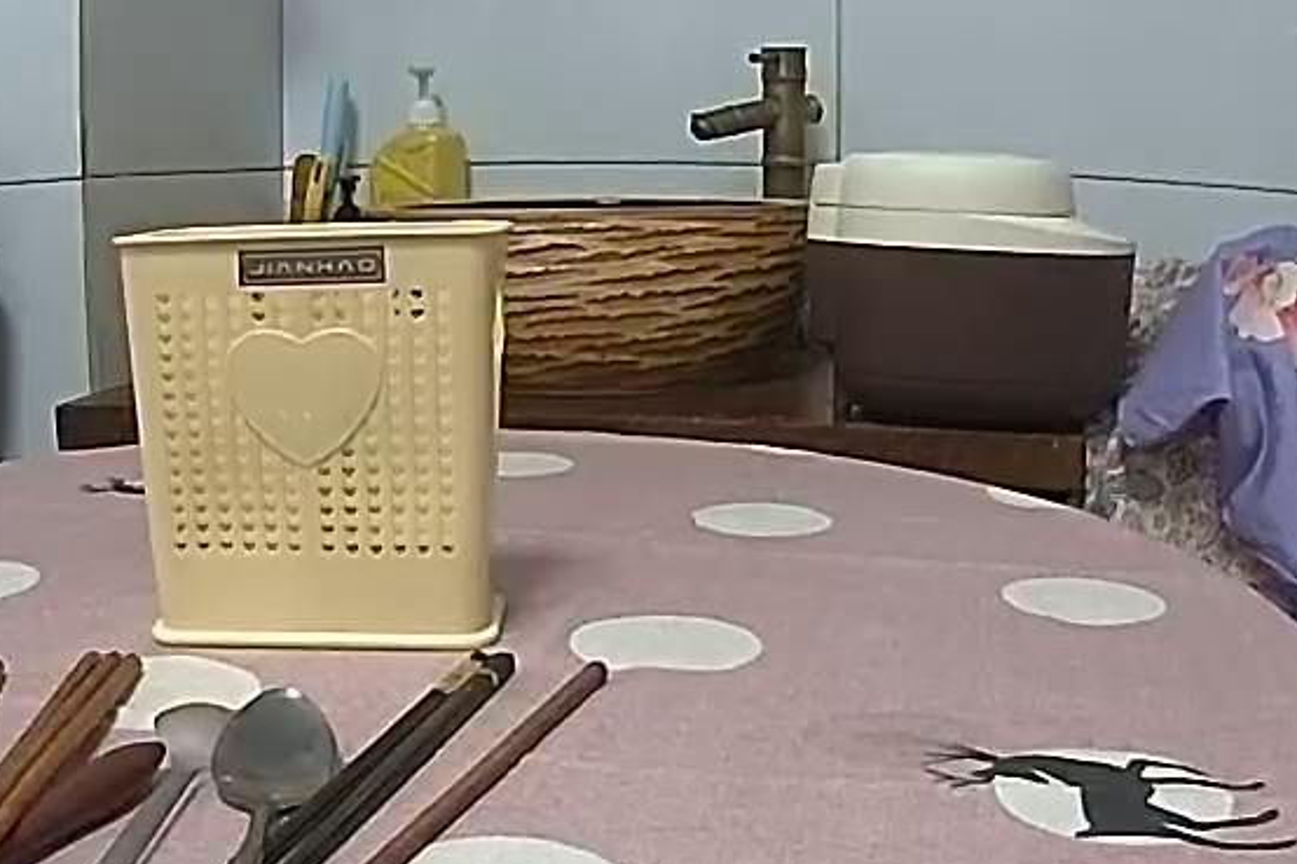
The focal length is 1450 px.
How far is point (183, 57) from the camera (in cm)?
129.0
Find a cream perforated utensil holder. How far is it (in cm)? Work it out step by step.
Position in the image: (317, 385)
Endpoints: (141, 433), (495, 433)
Size in the image = 495 - 141 = 354 px
True size ≈ 13.2 cm
Depth = focal length · true size / size in the image = 1450 · 13.2 / 354 = 54.1 cm
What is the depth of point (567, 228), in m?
1.036
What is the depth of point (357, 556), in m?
0.531
